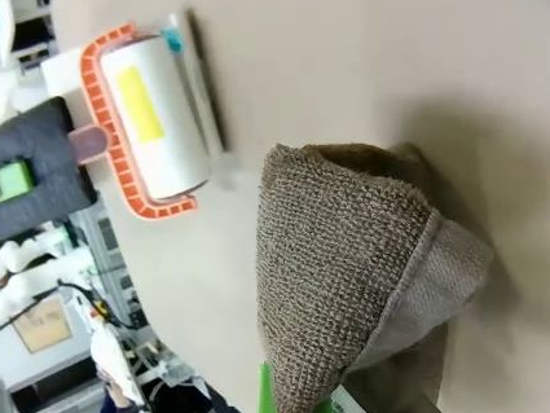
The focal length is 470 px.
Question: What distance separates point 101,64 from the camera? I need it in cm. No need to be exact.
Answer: 29 cm.

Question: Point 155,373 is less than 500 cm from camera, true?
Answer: Yep.

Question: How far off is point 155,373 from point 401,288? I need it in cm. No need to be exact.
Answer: 228 cm.

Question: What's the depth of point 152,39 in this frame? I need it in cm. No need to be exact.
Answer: 29 cm.

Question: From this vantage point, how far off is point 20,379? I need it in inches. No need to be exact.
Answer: 197 in.

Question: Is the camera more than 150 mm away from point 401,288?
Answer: Nope.

